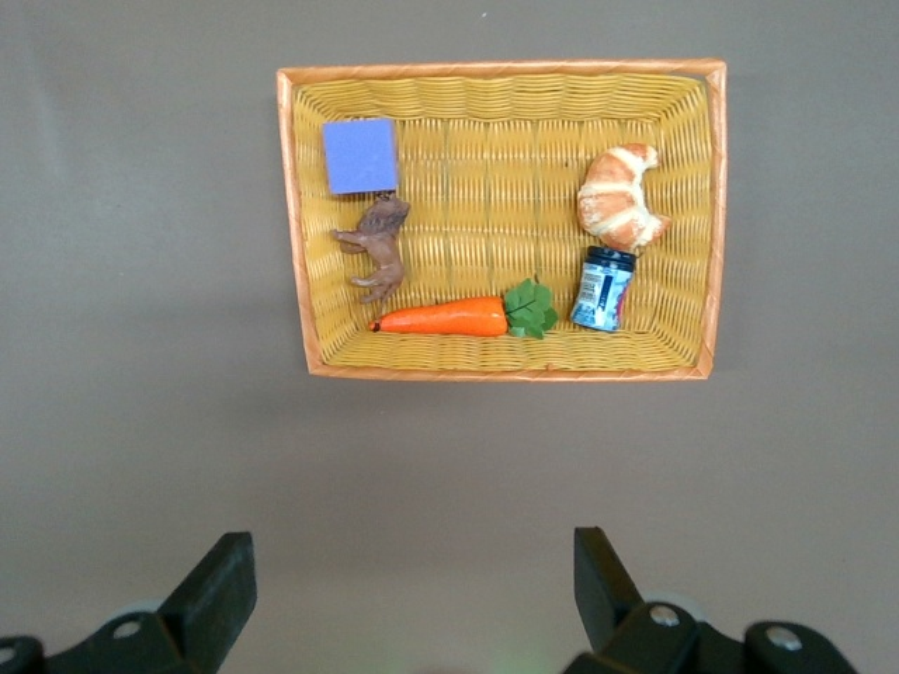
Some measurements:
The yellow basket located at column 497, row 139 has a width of 39 cm.
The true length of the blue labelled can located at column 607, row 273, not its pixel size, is 7 cm.
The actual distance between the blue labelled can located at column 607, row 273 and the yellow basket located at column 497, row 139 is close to 17 cm.
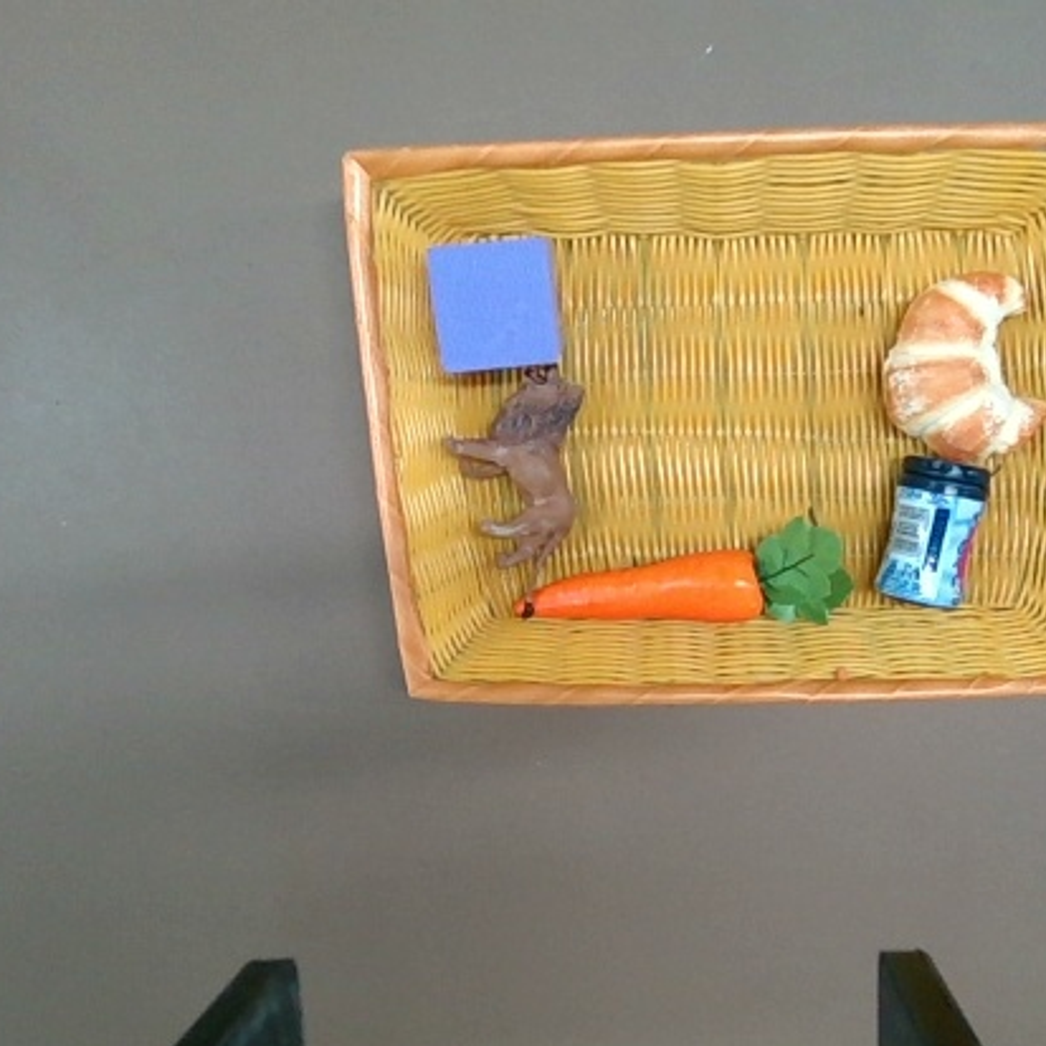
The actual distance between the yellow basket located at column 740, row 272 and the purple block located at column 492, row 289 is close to 14 cm.
